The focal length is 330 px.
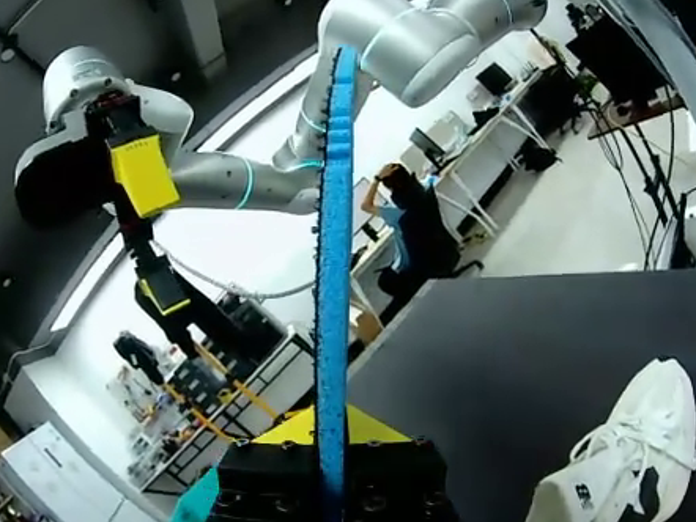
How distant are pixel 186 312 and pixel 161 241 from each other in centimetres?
142.0

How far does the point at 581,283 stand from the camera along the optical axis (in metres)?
0.455

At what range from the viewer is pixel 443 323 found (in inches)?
30.48

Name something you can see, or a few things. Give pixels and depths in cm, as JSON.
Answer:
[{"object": "insole", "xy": [336, 258], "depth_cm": 6.4}]

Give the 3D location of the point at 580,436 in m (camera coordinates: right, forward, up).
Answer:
(0.263, 0.265, -0.189)

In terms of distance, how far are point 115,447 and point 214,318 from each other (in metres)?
2.197

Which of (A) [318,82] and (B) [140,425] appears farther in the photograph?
(B) [140,425]

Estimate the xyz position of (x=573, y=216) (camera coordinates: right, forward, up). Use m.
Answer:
(1.642, 2.000, 0.350)

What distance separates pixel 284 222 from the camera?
329.3cm

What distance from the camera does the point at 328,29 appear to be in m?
0.347

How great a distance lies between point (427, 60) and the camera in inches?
12.92

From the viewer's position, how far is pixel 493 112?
327.5 centimetres

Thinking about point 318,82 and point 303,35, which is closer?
point 318,82

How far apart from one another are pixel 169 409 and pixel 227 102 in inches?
125.51

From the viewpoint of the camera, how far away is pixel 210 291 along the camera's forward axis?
3.021m

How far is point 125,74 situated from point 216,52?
0.842 m

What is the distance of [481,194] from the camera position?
3733 mm

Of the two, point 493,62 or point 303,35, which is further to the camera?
point 493,62
